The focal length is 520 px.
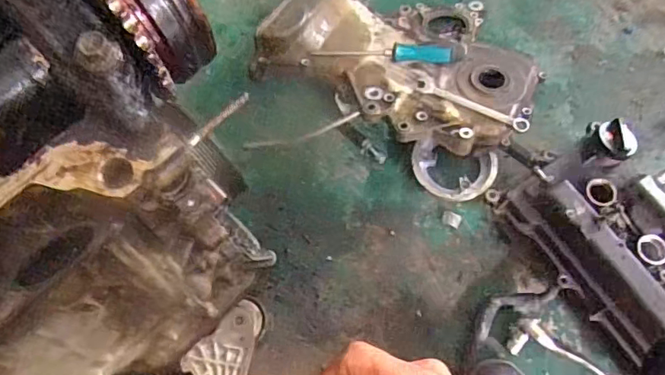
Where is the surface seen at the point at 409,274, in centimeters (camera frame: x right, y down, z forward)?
(10.5, 11.7, 70.4)

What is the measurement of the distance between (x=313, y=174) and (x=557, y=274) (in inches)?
13.96

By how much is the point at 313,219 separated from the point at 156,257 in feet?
1.162

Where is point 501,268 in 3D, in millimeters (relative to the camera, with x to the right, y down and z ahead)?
(223, 107, 685)

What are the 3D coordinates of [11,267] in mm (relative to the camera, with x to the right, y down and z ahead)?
(-160, 40, 258)

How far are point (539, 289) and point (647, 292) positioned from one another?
12.7 centimetres

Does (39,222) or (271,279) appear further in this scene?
(271,279)

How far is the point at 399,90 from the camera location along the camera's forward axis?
0.746 m

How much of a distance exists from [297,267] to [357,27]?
1.223 ft

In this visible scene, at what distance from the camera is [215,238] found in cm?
47.0

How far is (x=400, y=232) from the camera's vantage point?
0.729 metres

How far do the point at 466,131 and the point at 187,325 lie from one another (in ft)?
1.357

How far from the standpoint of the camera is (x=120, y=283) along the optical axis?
429mm

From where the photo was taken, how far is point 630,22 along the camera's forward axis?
83.8 centimetres

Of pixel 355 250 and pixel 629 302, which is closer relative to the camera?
pixel 629 302

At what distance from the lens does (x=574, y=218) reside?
0.609 m

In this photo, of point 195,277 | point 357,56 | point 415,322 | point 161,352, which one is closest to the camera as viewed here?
point 195,277

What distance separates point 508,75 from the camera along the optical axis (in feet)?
2.375

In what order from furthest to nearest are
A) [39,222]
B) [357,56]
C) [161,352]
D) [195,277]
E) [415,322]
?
[357,56]
[415,322]
[161,352]
[195,277]
[39,222]

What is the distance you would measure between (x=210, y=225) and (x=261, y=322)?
0.243m

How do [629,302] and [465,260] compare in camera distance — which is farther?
[465,260]

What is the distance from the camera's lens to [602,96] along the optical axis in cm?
79.5

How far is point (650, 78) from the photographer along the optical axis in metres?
0.793
